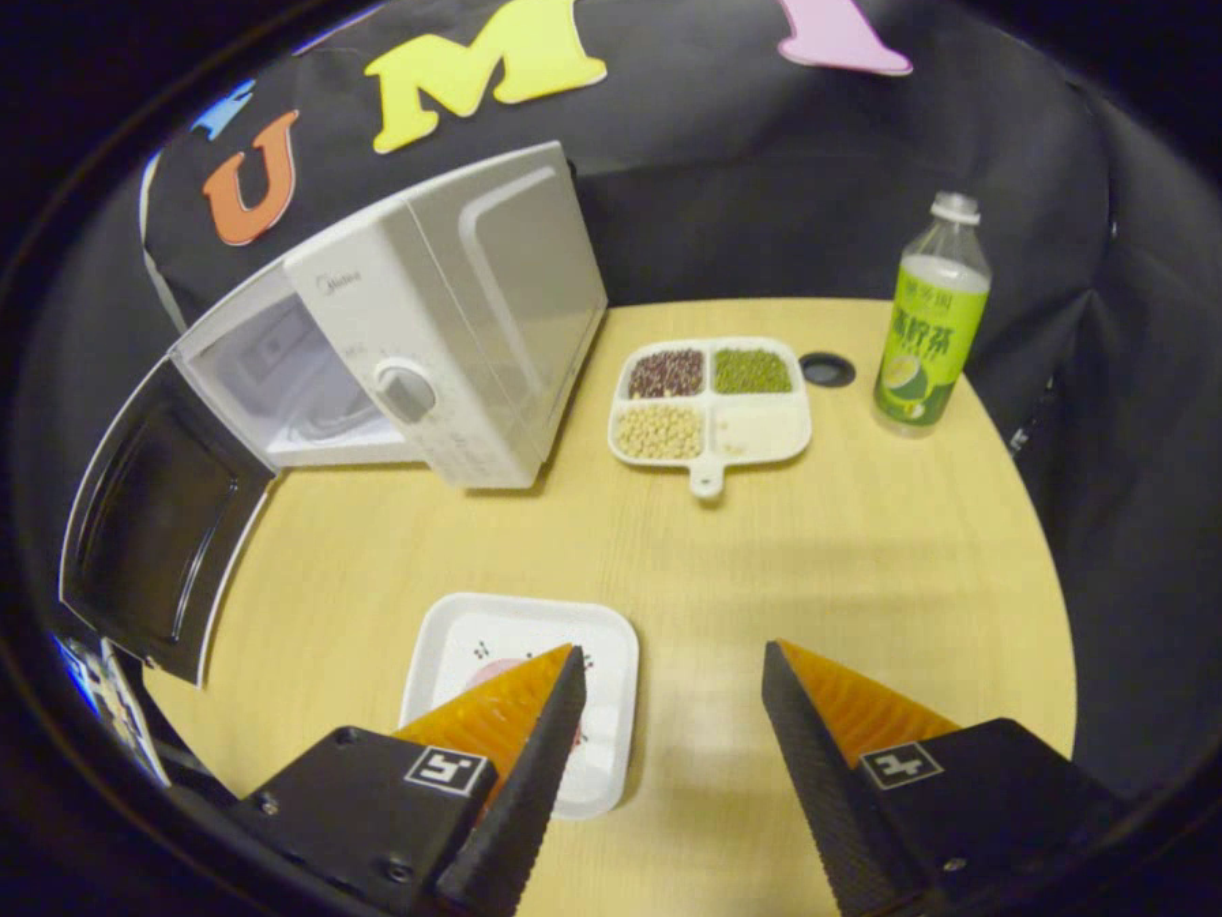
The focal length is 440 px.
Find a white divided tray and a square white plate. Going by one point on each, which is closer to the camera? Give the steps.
White divided tray: at (713, 410), depth: about 34.6 cm
Square white plate: at (608, 694), depth: about 22.7 cm
Comparison: 22.7 < 34.6
Closer to the camera: square white plate
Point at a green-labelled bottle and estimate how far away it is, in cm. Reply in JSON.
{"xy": [935, 316], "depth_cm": 21.5}
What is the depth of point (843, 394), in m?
0.35
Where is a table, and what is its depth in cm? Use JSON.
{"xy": [869, 556], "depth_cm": 25.8}
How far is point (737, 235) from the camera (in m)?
0.48
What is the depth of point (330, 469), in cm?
40.8
